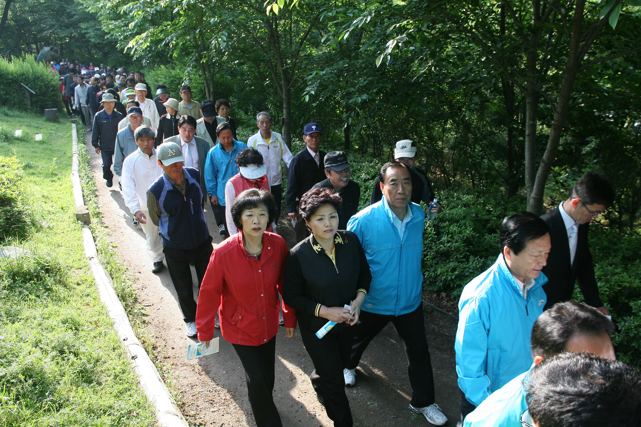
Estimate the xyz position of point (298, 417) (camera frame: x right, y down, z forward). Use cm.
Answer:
(-19, 177, 371)

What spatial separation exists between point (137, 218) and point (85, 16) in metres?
37.8

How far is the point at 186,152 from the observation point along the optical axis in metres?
6.90

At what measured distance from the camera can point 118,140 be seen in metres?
7.66

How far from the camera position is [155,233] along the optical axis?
20.6ft

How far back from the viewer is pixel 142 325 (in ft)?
16.4

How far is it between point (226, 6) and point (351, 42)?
2463 mm

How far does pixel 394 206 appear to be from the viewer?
3.62 metres

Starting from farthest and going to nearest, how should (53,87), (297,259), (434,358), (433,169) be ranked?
(53,87), (433,169), (434,358), (297,259)

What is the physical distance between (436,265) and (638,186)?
306 cm

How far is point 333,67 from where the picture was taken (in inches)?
259

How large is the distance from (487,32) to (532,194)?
87.0 inches

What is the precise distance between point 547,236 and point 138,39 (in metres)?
9.58

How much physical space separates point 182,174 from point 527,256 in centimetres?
365

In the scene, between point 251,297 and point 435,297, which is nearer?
point 251,297

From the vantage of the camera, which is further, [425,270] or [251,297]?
[425,270]

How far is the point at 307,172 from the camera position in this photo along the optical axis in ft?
19.8

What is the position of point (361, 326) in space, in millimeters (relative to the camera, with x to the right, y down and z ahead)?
(364, 1001, 3811)

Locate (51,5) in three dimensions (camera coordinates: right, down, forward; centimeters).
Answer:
(-2356, -1826, 3753)

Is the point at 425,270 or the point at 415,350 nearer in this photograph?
the point at 415,350

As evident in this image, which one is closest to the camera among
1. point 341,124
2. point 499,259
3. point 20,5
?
point 499,259

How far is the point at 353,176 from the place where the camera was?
795 centimetres

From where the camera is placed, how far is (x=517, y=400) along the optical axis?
5.36ft
